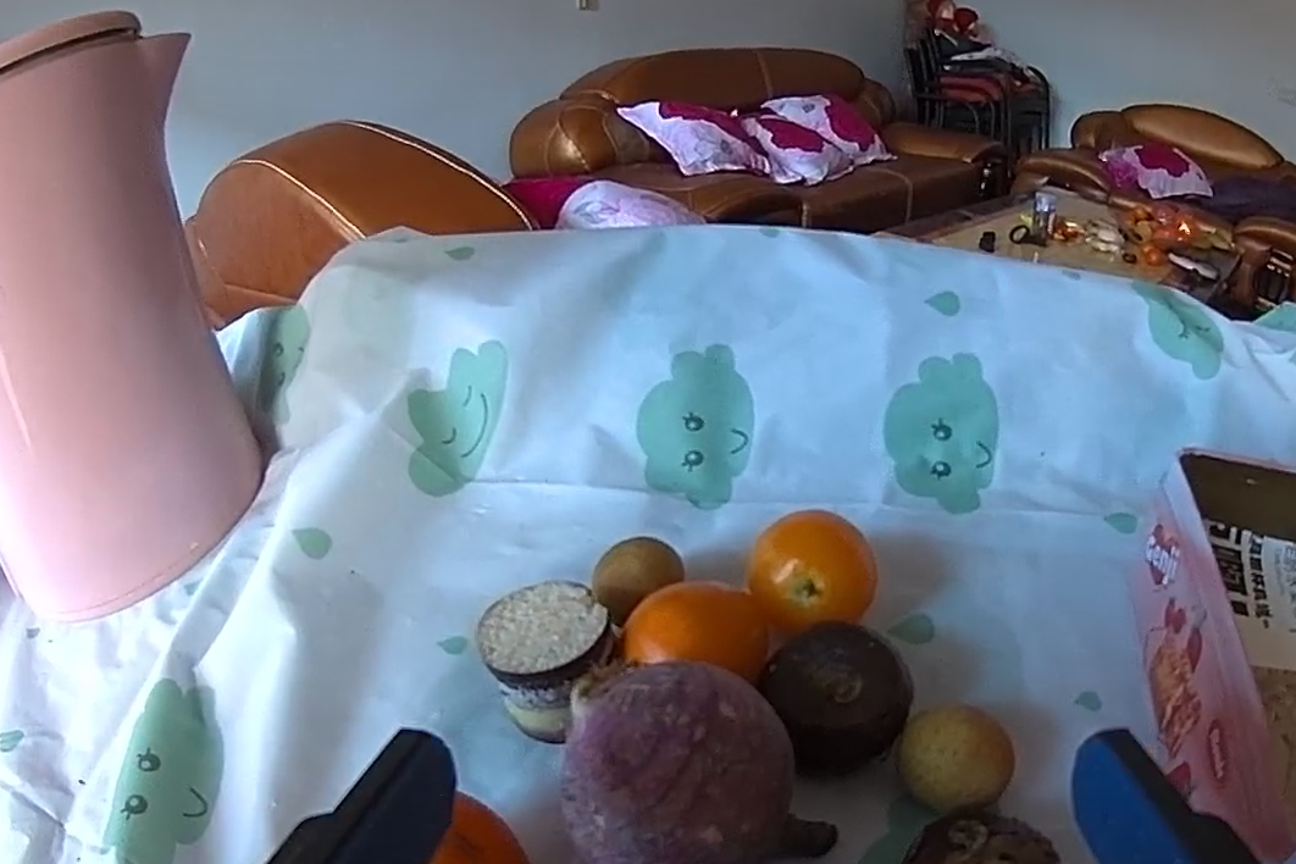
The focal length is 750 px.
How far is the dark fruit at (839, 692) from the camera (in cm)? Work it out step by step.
True size ≈ 3.6 cm
Opposite edges: (807, 629), (873, 759)
Apparent size = √((873 - 807)² + (759 - 629)²) = 146 px
Depth = focal length · true size / apparent size = 750 · 3.6 / 146 = 18.5 cm
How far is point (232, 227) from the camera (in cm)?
109.6
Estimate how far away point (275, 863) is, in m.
0.065
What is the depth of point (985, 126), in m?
3.412
